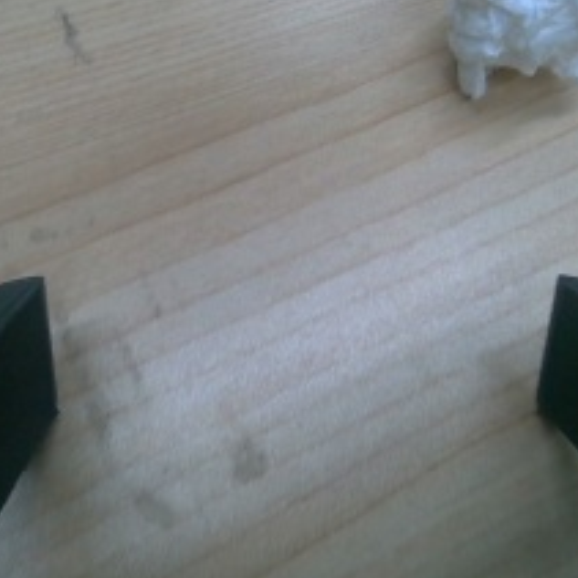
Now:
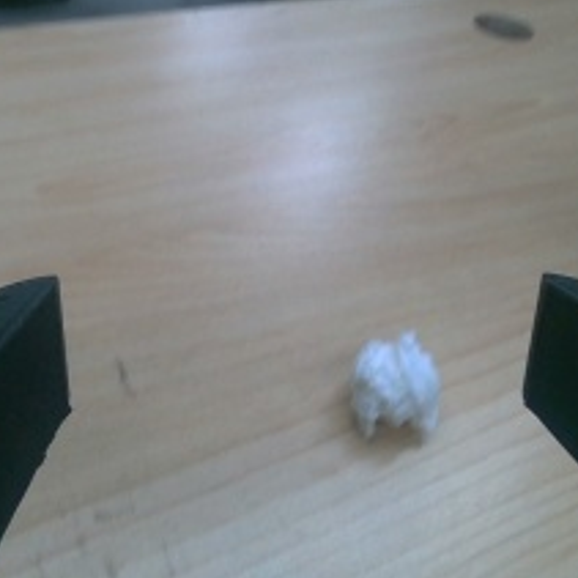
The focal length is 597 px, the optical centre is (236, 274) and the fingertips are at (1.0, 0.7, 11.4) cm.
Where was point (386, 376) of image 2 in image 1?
out of view
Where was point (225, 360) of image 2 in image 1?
[239, 1]
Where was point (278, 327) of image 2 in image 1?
out of view
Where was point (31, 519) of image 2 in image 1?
out of view
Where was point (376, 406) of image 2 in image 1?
[500, 32]
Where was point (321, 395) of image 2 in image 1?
[397, 45]
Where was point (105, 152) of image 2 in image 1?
out of view
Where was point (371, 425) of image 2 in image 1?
[483, 77]
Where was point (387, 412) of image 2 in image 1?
[521, 40]
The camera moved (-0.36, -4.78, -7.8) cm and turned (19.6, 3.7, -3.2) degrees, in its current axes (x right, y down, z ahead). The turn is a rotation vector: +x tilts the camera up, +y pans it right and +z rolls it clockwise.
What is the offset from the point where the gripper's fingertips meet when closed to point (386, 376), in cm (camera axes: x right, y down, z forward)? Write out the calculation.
In image 1: out of view, so can't triangulate
Depth by eye ≈ 20.1 cm
Right of the camera = (x - centre x) * depth / focal length = (386 - 236) * 20.1 / 597 = 5.1 cm
Down from the camera = (y - centre y) * depth / focal length = (376 - 274) * 20.1 / 597 = 3.4 cm
Offset = (right, down, depth) - fingertips = (5.1, 3.4, 20.1) - (1.0, 0.7, 11.4) = (4.1, 2.7, 8.7) cm
Between the fingers? no
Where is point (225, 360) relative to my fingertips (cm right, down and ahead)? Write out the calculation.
In image 1: (239, 1)
Lens distortion: small
Corrected for the turn = (239, 1) rotated by (-19.6, -3.7, 3.2) degrees = (210, 221)
Shift in y = 221 - 360 = -139 px
Pixels from centre = 221 - 274 = -53 px
Depth = (focal length * move down - pixels from centre * move ahead) / shift = (597 * (-4.78) - (-53) * (-7.8)) / (-139) = (-2853.66 - 413.4) / (-139) = -3267.06 / (-139) = 23.5 cm
Right of the camera = (x - centre x) * depth / focal length = (225 - 236) * 23.5 / 597 = -0.4 cm
Down from the camera = (y - centre y) * depth / focal length = (360 - 274) * 23.5 / 597 = 3.4 cm
Offset = (right, down, depth) - fingertips = (-0.4, 3.4, 23.5) - (1.0, 0.7, 11.4) = (-1.4, 2.7, 12.1) cm
Between the fingers? no
